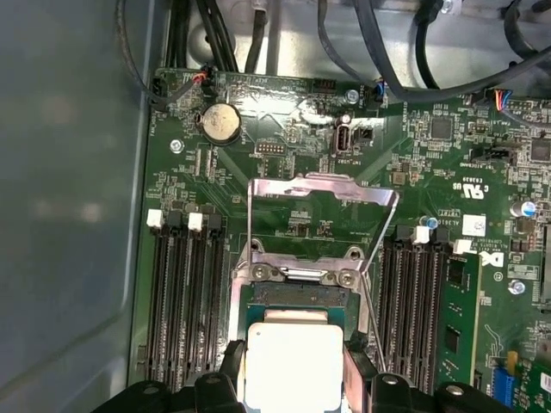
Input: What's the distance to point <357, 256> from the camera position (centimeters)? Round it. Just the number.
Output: 19
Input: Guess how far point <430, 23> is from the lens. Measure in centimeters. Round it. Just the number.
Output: 21
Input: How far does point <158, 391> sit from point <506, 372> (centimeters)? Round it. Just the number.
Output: 18
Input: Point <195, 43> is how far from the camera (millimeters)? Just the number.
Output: 207
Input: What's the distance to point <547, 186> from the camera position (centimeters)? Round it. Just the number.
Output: 19
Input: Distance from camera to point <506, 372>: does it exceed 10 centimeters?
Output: yes
